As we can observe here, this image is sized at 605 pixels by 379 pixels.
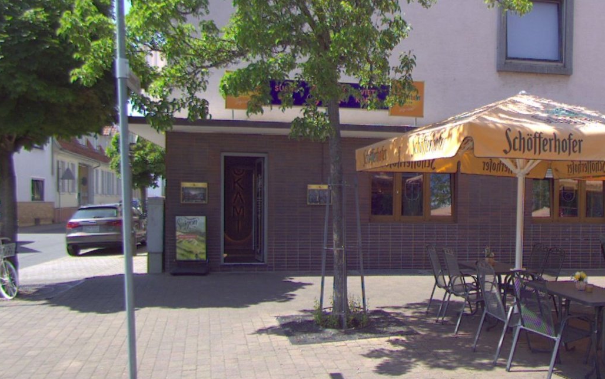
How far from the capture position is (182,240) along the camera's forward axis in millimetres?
11593

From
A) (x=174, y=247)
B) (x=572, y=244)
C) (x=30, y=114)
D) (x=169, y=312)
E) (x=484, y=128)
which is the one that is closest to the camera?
(x=484, y=128)

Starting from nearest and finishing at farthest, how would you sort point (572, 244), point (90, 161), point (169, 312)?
1. point (169, 312)
2. point (572, 244)
3. point (90, 161)

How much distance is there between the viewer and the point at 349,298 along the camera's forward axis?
815cm

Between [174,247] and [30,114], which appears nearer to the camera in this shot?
[30,114]

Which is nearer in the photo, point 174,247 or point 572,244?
point 174,247

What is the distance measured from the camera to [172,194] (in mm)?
11938

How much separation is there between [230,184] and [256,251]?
12.1ft

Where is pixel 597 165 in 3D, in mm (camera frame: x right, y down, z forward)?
(3782, -296, 7067)

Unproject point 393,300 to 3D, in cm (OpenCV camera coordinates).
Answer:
(135, 157, 839)

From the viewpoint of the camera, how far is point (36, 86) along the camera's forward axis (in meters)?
8.75

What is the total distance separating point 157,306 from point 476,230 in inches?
282

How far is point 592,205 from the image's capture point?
13216 millimetres

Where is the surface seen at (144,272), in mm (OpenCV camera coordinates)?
(-2987, 1528, 11522)

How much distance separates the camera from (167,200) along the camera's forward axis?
12.0 m

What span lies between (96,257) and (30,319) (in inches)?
302

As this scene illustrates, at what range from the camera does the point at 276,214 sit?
1208 cm

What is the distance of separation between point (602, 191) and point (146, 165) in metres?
15.2

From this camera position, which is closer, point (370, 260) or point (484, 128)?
point (484, 128)

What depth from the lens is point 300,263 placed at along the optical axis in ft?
39.7

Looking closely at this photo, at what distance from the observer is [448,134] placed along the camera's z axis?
4.79 metres

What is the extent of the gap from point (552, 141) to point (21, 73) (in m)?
7.28

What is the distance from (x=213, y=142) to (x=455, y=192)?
5182 millimetres
